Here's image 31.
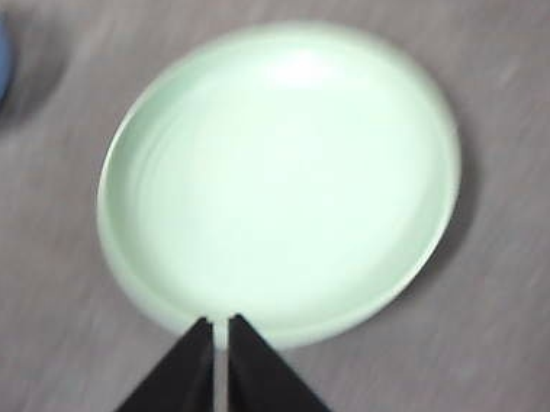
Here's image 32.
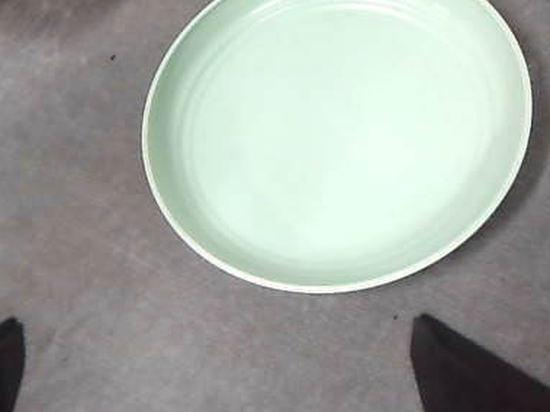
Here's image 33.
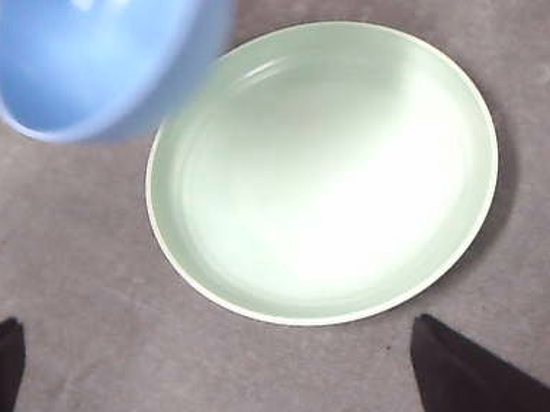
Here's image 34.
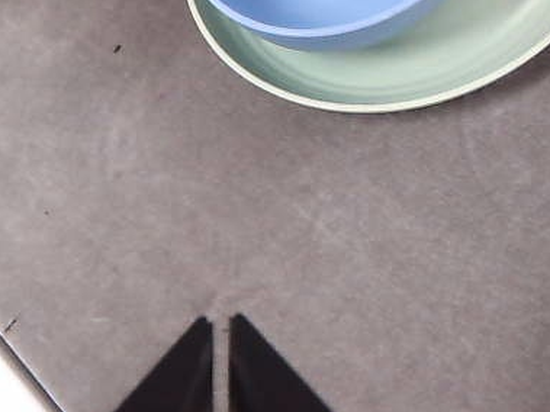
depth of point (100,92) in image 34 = 35 centimetres.
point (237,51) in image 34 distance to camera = 32 centimetres.
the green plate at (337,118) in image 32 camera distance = 36 centimetres.
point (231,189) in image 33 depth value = 40 centimetres.
